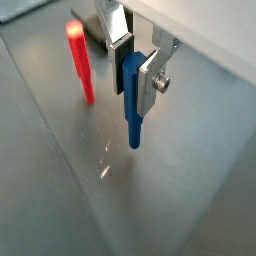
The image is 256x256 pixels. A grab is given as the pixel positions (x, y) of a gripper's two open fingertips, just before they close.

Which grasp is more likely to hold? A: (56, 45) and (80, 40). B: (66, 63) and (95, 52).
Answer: B

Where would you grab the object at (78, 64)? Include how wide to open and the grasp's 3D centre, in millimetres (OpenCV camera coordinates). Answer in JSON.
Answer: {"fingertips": [[65, 60], [94, 51]], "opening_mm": 43, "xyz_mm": [-64, -78, 225]}

